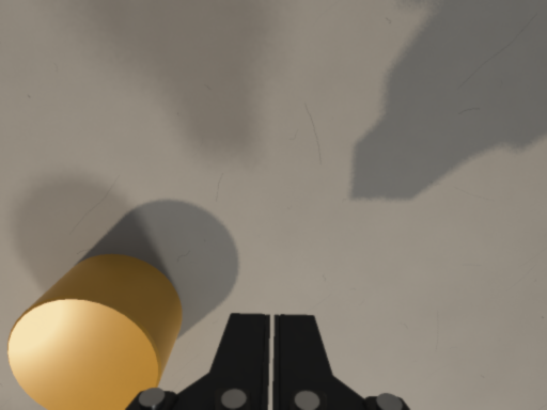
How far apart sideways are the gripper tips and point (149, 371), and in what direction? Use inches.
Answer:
1.7 in to the left
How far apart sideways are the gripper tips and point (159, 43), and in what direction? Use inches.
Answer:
1.5 in to the left
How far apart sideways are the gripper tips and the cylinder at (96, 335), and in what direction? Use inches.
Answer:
2.3 in to the left
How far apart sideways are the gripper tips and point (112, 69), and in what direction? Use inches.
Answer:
2.2 in to the left
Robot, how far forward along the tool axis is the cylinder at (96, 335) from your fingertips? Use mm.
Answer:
approx. 19 mm
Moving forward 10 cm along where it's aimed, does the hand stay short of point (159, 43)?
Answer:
no
